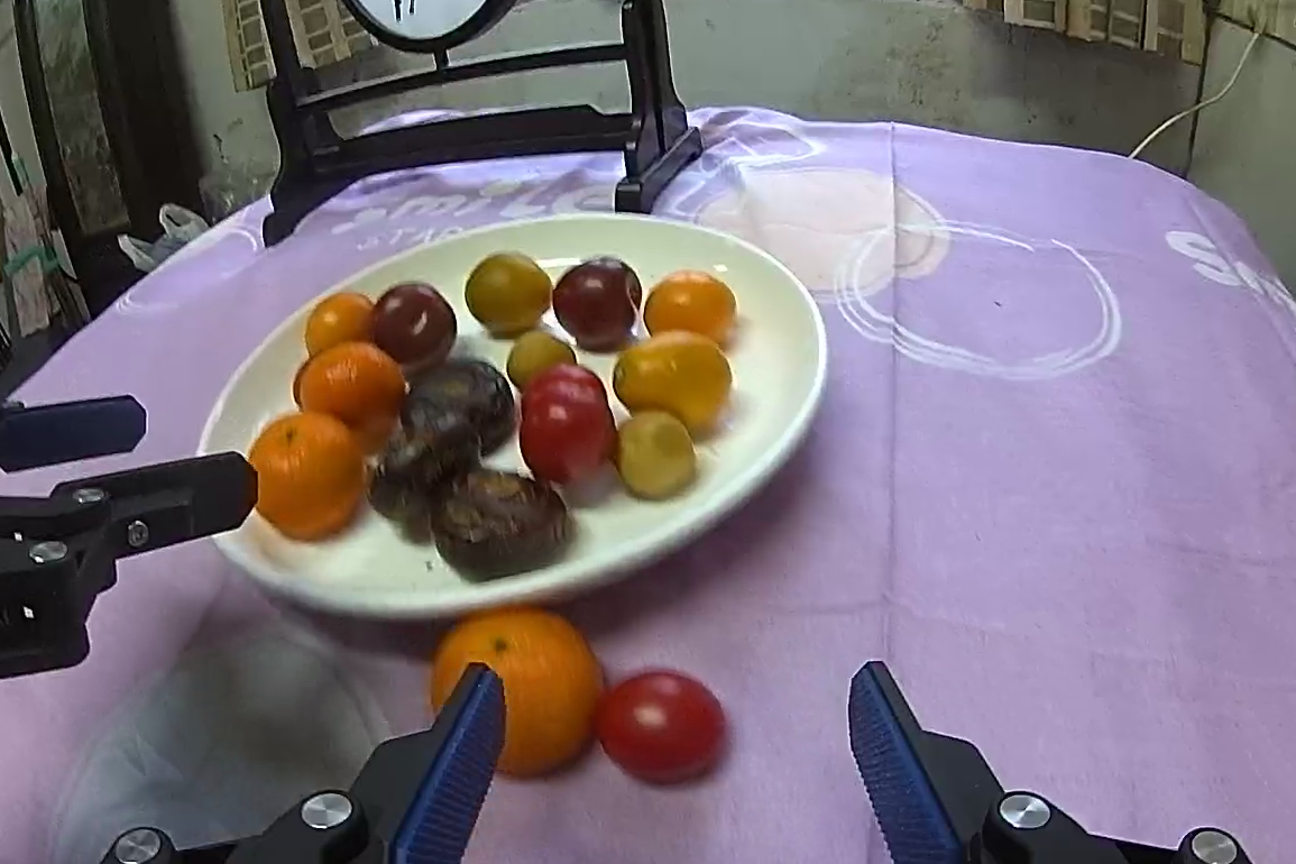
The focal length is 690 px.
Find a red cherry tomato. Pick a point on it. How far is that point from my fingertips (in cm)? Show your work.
Where the fingertips would meet: at (685, 690), depth: about 12.9 cm
Red cherry tomato: at (660, 725), depth: about 15.6 cm
Ahead = object depth - fingertip depth = 15.6 - 12.9 = 2.7 cm
Right of the fingertips: about -0.6 cm
Down from the fingertips: about 1.6 cm
Distance = sqrt(ahead^2 + right^2 + down^2) = sqrt(2.7^2 + (-0.6)^2 + 1.6^2) = 3.2 cm
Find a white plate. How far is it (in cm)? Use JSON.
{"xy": [367, 573], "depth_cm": 21.3}
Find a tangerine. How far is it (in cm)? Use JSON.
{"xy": [548, 669], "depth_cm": 15.9}
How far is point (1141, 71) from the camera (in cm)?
70.3
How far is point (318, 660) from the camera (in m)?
0.199
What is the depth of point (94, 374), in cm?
36.6
